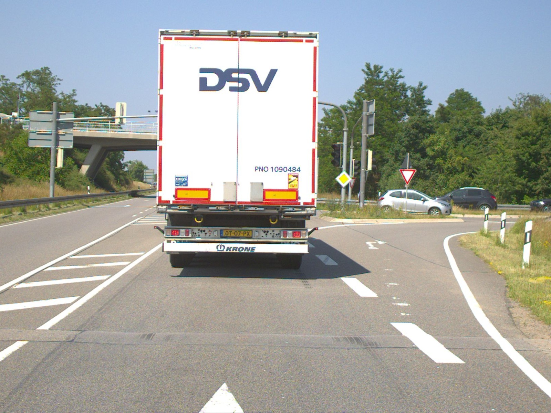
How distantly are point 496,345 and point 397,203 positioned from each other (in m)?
50.1

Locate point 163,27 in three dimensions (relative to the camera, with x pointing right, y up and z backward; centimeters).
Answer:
(-175, 277, -1836)

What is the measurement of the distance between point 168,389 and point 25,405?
1.18 m

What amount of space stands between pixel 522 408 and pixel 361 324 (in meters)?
5.09

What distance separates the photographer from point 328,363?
10.3m

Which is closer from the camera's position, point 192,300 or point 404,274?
point 192,300

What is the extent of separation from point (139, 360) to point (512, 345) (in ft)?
12.2

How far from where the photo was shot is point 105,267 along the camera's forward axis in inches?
818

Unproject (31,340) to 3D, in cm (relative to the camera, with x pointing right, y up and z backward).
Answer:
(-232, -127, -1121)

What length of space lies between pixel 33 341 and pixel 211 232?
10.1m

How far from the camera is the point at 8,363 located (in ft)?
32.0

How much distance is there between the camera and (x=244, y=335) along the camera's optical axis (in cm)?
1197

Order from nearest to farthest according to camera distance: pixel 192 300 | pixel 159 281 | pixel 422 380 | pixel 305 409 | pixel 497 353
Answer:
pixel 305 409, pixel 422 380, pixel 497 353, pixel 192 300, pixel 159 281

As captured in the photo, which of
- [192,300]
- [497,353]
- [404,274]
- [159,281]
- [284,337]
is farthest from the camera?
[404,274]

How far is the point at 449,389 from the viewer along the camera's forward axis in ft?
29.6

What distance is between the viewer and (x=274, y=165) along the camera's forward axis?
1889 centimetres

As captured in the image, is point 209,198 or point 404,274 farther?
point 404,274

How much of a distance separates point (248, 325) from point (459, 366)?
325 centimetres

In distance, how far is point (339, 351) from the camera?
11.2 metres

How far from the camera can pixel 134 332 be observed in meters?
12.0

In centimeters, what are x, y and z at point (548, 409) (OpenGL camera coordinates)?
(191, -141, -829)

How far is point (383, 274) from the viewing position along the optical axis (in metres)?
20.8

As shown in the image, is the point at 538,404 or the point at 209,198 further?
the point at 209,198
